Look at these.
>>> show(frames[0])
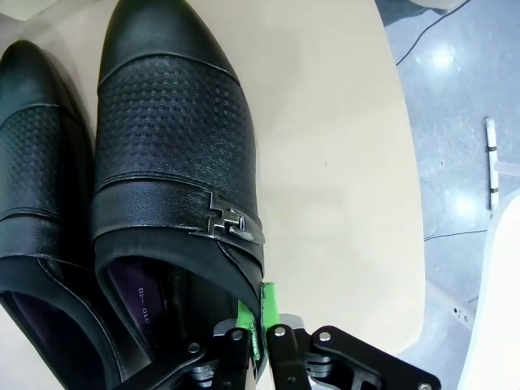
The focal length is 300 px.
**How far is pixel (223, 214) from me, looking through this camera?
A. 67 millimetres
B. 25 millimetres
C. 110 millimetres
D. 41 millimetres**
C.

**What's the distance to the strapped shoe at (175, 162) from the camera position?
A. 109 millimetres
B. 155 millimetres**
A.

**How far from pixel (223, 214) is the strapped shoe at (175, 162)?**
27 millimetres

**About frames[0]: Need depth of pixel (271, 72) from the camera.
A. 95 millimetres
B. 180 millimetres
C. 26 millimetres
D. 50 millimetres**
B.

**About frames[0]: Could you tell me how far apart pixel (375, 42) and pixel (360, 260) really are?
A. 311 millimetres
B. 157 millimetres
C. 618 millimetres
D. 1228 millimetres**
B.

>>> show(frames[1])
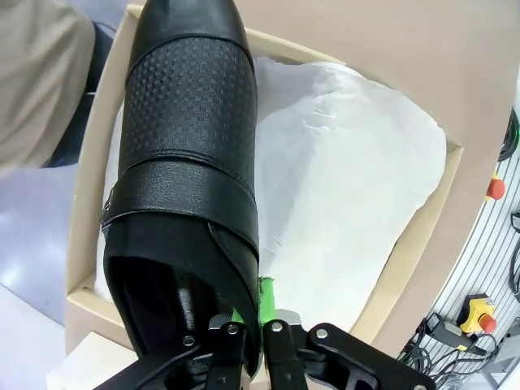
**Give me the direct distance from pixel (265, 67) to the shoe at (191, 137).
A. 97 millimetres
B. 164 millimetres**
B.

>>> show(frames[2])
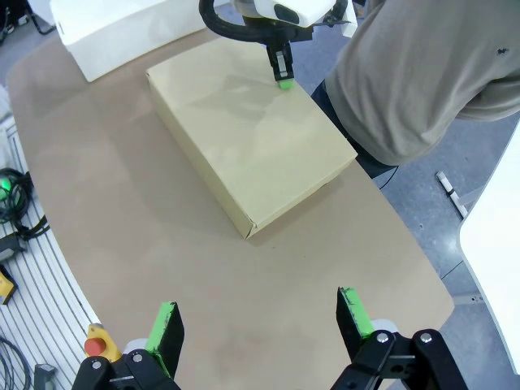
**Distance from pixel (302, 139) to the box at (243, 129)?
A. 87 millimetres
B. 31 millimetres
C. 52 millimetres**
A.

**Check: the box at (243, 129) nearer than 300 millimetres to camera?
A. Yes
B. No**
B.

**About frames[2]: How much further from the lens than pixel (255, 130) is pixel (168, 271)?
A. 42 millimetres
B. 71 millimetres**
B.

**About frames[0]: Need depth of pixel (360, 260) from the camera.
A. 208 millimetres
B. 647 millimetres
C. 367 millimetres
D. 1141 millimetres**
A.

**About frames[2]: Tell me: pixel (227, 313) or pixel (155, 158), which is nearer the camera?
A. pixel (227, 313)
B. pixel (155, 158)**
A.

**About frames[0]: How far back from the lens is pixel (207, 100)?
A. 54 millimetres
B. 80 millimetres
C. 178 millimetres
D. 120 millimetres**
D.

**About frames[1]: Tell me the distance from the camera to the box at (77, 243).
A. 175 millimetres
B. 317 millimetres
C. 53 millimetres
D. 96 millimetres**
B.

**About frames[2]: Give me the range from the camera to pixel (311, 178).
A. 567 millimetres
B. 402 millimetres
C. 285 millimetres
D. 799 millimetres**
B.

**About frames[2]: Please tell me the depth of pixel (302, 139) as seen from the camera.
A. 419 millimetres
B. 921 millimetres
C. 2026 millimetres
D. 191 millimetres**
A.

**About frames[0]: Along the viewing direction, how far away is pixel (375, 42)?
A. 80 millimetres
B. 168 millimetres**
B.

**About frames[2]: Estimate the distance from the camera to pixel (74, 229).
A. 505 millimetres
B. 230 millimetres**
A.

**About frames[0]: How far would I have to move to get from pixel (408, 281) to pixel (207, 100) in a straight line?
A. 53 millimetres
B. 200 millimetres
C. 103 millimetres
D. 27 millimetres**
B.

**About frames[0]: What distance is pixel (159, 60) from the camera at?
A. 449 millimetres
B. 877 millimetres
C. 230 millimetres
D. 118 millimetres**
D.

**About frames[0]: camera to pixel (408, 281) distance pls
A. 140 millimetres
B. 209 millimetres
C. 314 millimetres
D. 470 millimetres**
B.

